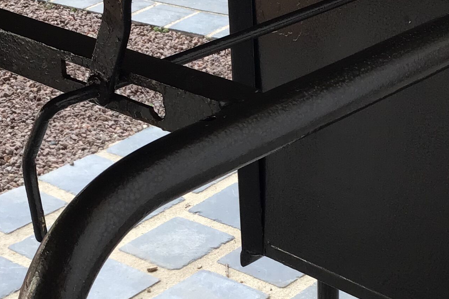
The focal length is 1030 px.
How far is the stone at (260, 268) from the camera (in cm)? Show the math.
Edge pixels: (228, 253), (294, 280)
True span ≈ 12.3 cm
Span in pixels = √((294 − 228)² + (280 − 253)²) = 71 px
Distance from the camera = focal length × true span / span in pixels = 1030 × 12.3 / 71 = 178.4 cm
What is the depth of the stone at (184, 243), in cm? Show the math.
Edge pixels: (121, 248), (232, 238)
True span ≈ 20.0 cm
Span in pixels = √((232 − 121)² + (248 − 238)²) = 111 px
Distance from the camera = focal length × true span / span in pixels = 1030 × 20.0 / 111 = 185.6 cm
